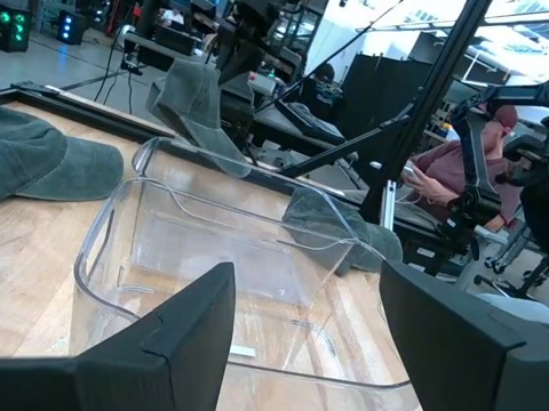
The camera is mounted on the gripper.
Question: What's the depth of the surface at <45, 258> in this frame?
A. 34.0 centimeters
B. 69.1 centimeters
Answer: A

Question: Which of the surface at <475, 243> and the surface at <336, 103> is the camera farther from?
A. the surface at <475, 243>
B. the surface at <336, 103>
Answer: B

Question: If I'm looking through this camera, how far away is the surface at <221, 59>?
A. 37.9 centimeters
B. 77.7 centimeters
C. 54.2 centimeters
Answer: C

Question: I need to know which of the surface at <191, 324> and the surface at <0, 130> is farther from the camera.
A. the surface at <191, 324>
B. the surface at <0, 130>
Answer: B

Question: How far is the surface at <0, 130> located from the surface at <365, 147>?
A. 95.4 centimeters
B. 66.1 centimeters
Answer: B

Question: What's the distance to the surface at <365, 147> from the camera position?
A. 82.8 centimeters
B. 335.5 centimeters
C. 166.7 centimeters
D. 675.5 centimeters
Answer: A

Question: Distance of the surface at <475, 243> relative to the surface at <221, 59>?
A. 37.0 centimeters
B. 73.0 centimeters
Answer: B

